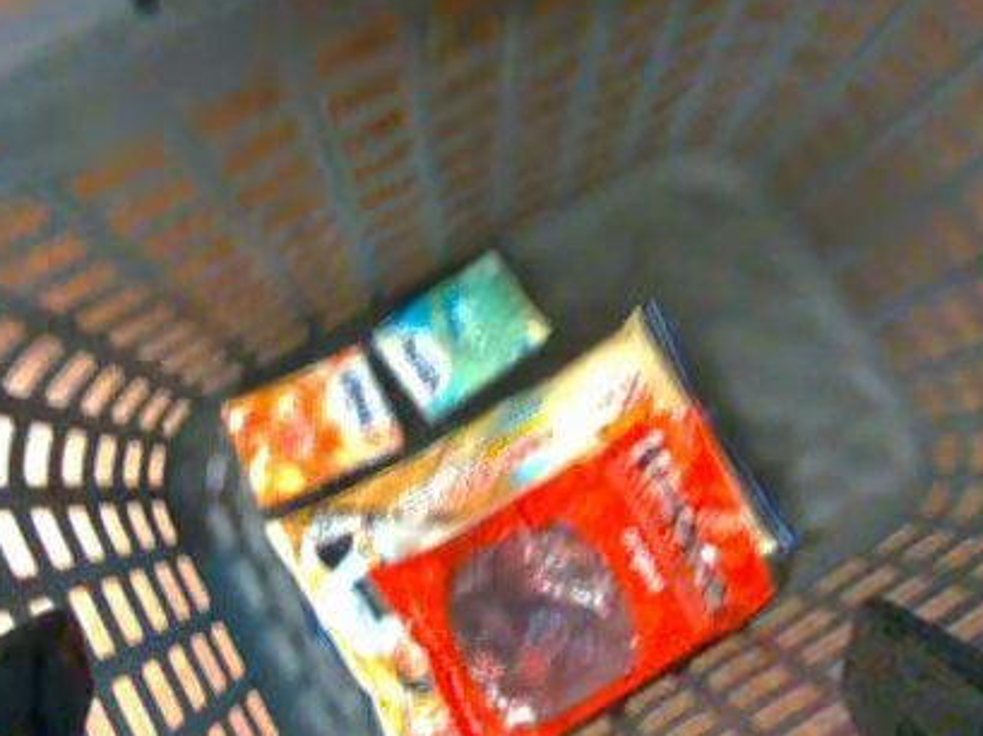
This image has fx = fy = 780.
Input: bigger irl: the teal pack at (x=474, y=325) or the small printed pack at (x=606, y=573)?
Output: The small printed pack
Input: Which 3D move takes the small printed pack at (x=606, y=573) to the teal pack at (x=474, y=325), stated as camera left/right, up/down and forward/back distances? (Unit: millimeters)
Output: Left 60 mm, up 114 mm, forward 33 mm
